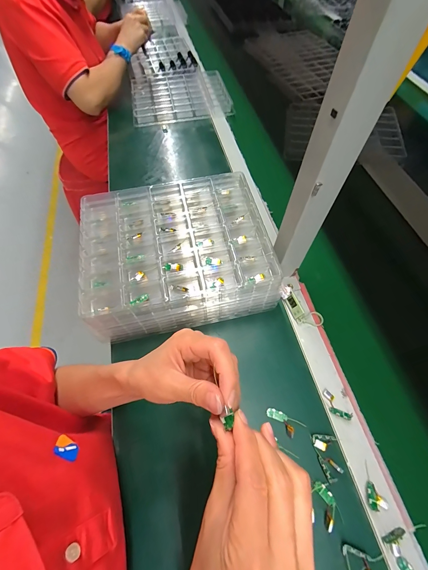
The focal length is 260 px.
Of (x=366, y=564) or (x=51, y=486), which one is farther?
(x=366, y=564)

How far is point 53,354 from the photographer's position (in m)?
0.360

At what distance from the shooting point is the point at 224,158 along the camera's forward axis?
0.638 m

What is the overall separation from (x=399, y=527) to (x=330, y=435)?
0.112 metres

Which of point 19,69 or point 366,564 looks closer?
point 366,564

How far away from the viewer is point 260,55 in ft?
3.279

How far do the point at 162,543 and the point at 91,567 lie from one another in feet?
0.372

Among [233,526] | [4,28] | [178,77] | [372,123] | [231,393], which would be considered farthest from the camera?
[178,77]

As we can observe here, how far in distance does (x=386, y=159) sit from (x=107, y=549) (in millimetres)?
873

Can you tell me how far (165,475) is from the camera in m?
0.334

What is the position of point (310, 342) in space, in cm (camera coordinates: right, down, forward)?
(15.8, 9.5, 42.2)

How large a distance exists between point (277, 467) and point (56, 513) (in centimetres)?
19.2

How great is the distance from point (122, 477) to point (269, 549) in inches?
10.57

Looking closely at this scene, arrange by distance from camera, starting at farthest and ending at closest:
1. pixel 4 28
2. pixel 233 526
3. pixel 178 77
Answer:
1. pixel 178 77
2. pixel 4 28
3. pixel 233 526

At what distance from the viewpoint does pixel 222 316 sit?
1.424 ft

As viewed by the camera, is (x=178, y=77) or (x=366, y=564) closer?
(x=366, y=564)

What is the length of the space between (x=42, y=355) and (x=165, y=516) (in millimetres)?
255

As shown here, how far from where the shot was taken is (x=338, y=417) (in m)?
0.361

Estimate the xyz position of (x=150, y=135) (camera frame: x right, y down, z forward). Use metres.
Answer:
(-0.178, -0.418, 0.718)

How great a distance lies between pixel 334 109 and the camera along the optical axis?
24.2cm

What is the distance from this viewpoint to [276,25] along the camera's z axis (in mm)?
1046

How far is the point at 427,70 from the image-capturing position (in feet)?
3.495

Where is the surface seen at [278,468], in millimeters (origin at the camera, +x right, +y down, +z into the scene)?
(42, 119, 166)
